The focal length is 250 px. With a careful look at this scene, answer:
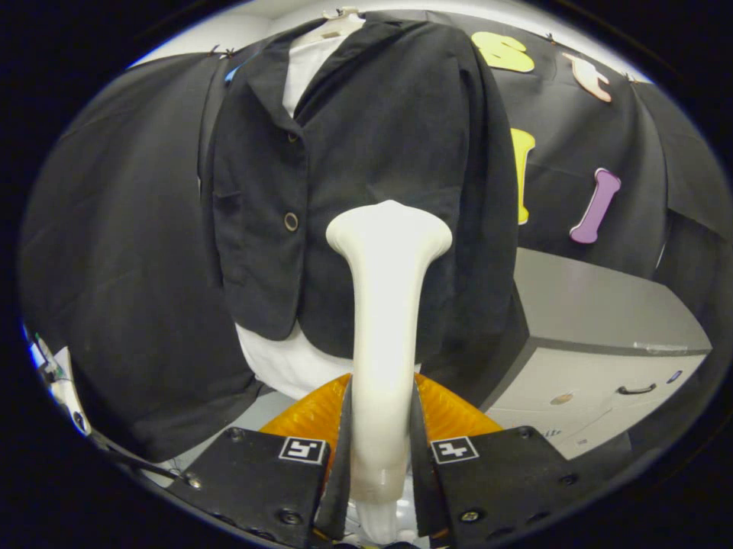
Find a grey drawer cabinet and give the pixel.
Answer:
[599,335]

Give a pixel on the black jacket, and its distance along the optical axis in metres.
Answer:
(378,129), 0.219 metres

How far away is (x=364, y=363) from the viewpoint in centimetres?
12.3

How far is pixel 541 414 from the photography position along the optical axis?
0.251 meters

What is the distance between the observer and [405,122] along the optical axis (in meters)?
0.211

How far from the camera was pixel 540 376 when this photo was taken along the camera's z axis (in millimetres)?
222

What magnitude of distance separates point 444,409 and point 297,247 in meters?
0.251

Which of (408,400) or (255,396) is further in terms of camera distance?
(255,396)

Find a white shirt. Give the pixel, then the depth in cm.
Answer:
[286, 363], 35.7 cm

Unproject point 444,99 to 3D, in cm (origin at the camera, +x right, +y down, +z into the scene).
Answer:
(8.1, -22.4, 19.2)

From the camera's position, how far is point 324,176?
0.834ft

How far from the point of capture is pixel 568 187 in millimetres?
472

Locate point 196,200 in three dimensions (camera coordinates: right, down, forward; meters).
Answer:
(-0.675, -0.331, 0.749)

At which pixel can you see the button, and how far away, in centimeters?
(291,221), 27.9 centimeters

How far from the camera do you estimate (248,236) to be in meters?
0.307

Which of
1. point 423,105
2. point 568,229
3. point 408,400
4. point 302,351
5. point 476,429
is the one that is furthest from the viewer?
point 568,229

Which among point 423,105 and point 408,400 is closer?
point 408,400

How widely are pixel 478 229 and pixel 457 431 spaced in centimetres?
23.9

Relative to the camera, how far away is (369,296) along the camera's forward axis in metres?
0.138

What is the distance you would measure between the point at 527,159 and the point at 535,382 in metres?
0.614

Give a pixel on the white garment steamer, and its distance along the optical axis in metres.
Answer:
(385, 305), 0.134 metres

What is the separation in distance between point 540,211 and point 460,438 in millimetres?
714
